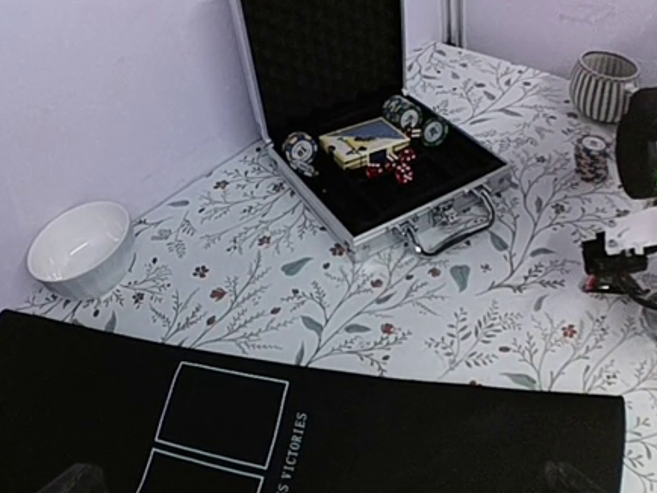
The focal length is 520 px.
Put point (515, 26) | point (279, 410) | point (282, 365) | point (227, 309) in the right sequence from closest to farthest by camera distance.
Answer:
point (279, 410) < point (282, 365) < point (227, 309) < point (515, 26)

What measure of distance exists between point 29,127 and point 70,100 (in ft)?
0.168

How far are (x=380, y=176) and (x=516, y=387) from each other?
0.286 meters

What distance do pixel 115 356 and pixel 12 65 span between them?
0.294 meters

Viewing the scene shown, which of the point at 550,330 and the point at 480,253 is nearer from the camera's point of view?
the point at 550,330

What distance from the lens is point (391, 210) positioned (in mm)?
488

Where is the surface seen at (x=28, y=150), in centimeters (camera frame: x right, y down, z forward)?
(-30.5, -9.7, 45.8)

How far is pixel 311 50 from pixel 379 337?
13.13 inches

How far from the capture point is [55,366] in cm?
43.0

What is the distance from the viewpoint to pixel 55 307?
1.649 feet

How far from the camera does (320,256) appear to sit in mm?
514

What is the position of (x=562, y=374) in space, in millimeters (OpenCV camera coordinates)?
(190, 104, 381)

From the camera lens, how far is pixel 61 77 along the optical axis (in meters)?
0.452

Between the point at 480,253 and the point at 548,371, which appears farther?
the point at 480,253

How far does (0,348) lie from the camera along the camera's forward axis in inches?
17.71

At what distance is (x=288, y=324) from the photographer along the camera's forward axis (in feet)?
1.497

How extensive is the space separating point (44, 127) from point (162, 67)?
0.488 feet

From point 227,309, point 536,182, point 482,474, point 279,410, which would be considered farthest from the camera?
point 536,182

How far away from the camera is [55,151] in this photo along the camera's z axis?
0.482 m

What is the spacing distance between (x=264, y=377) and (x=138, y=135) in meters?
0.319

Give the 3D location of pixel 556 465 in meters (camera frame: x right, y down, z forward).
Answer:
(0.162, 0.155, 0.321)

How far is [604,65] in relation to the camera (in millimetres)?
618

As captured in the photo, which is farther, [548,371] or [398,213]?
[398,213]
